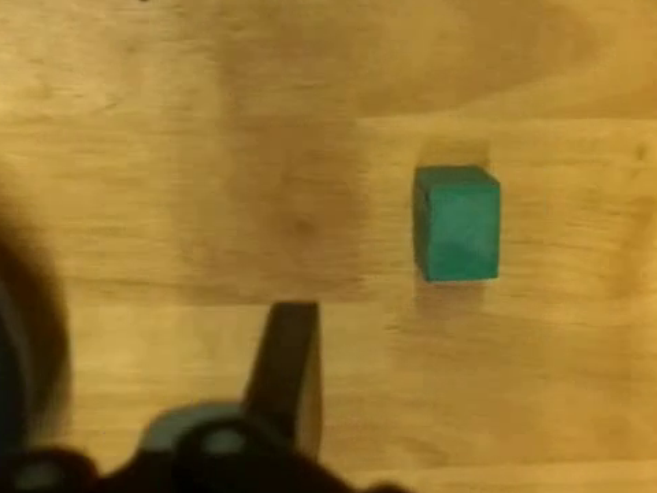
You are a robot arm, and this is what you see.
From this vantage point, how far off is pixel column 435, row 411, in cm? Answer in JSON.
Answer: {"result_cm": 42.2}
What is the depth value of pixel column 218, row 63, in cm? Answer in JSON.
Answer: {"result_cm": 39.2}
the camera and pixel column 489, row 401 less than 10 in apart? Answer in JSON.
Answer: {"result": false}
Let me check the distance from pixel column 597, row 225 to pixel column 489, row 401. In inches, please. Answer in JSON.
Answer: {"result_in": 3.5}
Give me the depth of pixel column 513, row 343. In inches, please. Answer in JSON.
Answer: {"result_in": 16.5}
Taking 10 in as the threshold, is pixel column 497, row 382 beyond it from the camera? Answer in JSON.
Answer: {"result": true}
